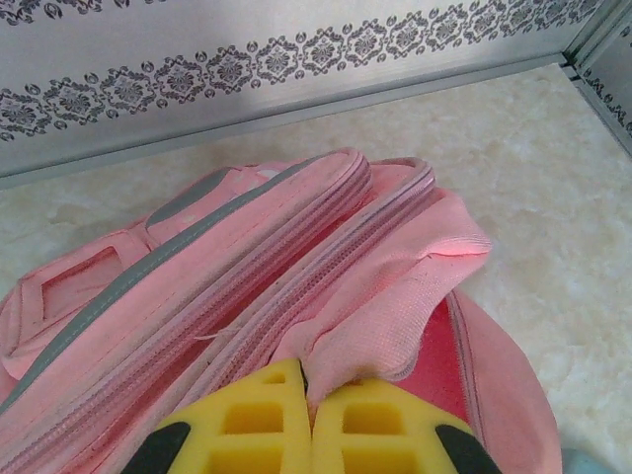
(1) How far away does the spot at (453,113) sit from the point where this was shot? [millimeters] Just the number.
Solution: 556
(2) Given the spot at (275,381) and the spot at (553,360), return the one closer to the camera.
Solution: spot at (275,381)
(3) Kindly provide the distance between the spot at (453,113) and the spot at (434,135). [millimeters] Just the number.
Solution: 54
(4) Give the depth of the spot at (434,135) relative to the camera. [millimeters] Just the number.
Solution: 539
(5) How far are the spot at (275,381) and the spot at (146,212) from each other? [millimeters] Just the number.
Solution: 433
